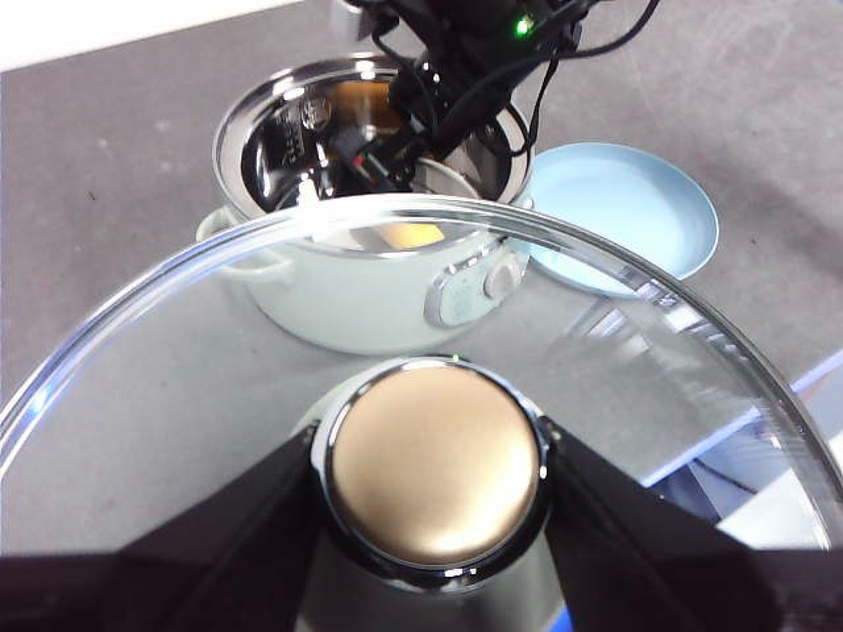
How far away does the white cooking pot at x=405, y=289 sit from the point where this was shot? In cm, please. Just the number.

39.7

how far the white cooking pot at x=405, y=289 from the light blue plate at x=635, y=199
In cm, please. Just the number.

32.1

